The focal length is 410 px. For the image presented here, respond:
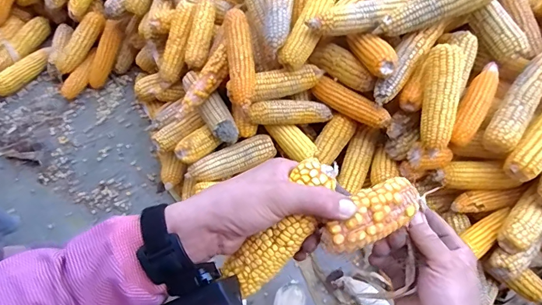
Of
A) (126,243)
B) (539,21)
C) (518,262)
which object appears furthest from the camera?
(539,21)

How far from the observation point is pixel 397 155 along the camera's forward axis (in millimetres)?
752

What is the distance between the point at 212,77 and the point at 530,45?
57.1 centimetres

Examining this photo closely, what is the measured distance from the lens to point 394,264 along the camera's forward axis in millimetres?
356

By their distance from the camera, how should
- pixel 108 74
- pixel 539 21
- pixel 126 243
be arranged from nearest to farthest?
pixel 126 243 → pixel 539 21 → pixel 108 74

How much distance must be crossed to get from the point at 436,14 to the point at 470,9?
2.43 inches

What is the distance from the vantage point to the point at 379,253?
346 millimetres

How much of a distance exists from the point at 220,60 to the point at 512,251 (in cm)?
59.8

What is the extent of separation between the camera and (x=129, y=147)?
96.7 centimetres

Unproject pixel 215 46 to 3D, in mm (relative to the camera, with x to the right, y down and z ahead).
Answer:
(-106, -200, 795)

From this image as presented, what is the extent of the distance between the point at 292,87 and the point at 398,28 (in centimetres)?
19.9

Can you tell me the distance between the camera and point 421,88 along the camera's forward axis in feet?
2.341

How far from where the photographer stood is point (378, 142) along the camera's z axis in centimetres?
79.8

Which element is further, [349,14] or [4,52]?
[4,52]

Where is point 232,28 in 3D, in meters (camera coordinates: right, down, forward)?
(-0.067, -0.213, 0.727)

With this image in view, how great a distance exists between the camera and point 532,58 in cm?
75.0

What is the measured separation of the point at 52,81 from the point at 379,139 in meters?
0.824

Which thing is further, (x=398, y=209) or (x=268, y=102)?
(x=268, y=102)

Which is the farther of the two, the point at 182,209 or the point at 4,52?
the point at 4,52

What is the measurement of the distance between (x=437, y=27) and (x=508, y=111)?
185 millimetres

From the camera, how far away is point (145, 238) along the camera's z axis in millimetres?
305

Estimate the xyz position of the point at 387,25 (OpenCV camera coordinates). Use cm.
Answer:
(19.2, -20.9, 70.8)

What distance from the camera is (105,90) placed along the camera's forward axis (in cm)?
103.6
